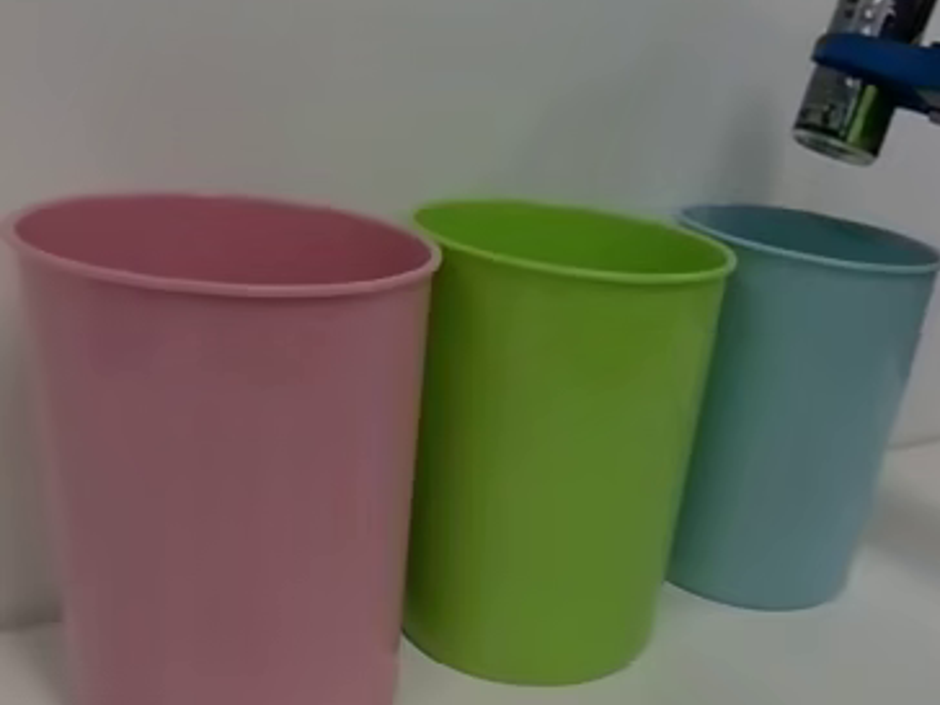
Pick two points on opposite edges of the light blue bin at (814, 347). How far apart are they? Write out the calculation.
Real span ≈ 25.2 cm
Edge pixels: (801, 606), (812, 211)
Span in the image = √((812 − 801)² + (606 − 211)²) = 395 px
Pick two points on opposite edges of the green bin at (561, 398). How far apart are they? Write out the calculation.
Real span ≈ 25.7 cm
Edge pixels: (562, 684), (575, 211)
Span in the image = √((575 − 562)² + (684 − 211)²) = 473 px
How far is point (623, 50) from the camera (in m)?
0.593
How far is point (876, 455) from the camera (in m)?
0.591
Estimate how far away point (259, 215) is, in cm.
47.3
